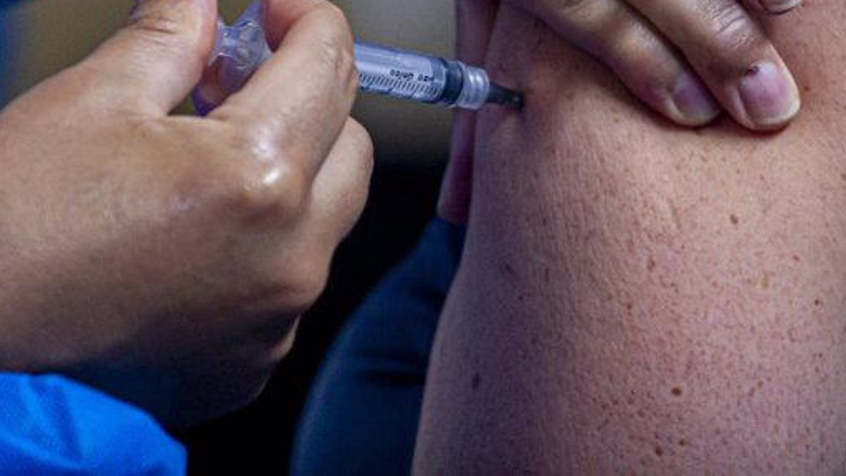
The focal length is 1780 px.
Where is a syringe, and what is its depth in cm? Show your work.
Pixel: (369, 66)
Opposite edges: (217, 43), (521, 96)
Span in the image = √((521 − 217)² + (96 − 43)²) = 309 px
Real span ≈ 9.0 cm
Depth = focal length × real span ÷ span in the image = 1780 × 9.0 ÷ 309 = 51.8 cm
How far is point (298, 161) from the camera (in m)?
0.463
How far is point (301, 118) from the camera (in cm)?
46.3
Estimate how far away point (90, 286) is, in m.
0.449
